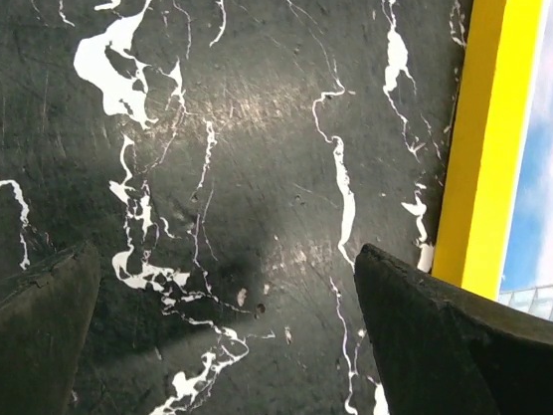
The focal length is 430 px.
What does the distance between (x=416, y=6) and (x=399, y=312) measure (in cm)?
15.3

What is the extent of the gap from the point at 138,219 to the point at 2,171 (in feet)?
0.172

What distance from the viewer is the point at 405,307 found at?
0.366 feet

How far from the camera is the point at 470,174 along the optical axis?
205 millimetres

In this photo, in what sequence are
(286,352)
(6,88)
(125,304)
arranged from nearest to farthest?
(6,88) → (125,304) → (286,352)

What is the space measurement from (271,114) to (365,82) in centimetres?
4.8

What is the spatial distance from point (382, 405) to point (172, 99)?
174mm

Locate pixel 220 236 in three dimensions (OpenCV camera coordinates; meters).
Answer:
(-0.024, 0.012, 0.179)

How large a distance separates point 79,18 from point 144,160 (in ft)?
0.191

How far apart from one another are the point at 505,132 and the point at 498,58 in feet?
0.109

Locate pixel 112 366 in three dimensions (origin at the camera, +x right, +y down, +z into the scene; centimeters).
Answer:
(-6.6, 6.4, 16.7)

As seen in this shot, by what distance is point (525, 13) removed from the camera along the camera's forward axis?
203mm

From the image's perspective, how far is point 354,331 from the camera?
206mm

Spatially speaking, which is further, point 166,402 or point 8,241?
point 166,402

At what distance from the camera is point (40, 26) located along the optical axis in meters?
0.148

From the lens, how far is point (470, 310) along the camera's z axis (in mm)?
92

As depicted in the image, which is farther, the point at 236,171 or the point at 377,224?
the point at 377,224

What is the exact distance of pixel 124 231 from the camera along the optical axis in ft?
0.540

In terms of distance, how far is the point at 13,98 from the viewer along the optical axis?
147 mm

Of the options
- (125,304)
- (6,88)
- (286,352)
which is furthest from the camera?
(286,352)

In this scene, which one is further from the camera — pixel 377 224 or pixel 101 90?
pixel 377 224

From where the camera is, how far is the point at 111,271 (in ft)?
0.538

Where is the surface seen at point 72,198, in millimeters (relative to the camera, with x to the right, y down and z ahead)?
(-78, -3, 157)
